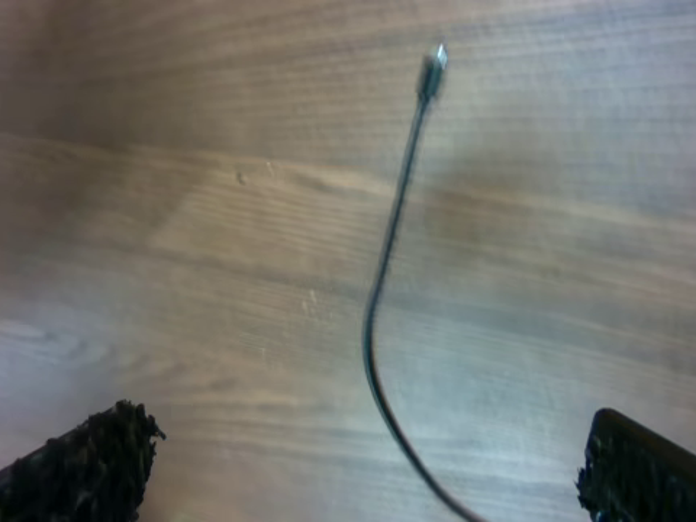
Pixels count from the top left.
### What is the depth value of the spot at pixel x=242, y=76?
Looks like 29.9 centimeters.

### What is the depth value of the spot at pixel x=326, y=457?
Looks like 34.2 centimeters.

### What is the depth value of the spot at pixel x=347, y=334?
Looks like 31.3 centimeters.

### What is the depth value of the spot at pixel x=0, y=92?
Looks like 37.0 centimeters.

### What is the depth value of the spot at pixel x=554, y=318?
Looks like 26.4 centimeters.

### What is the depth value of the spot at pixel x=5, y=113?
Looks like 37.3 centimeters.

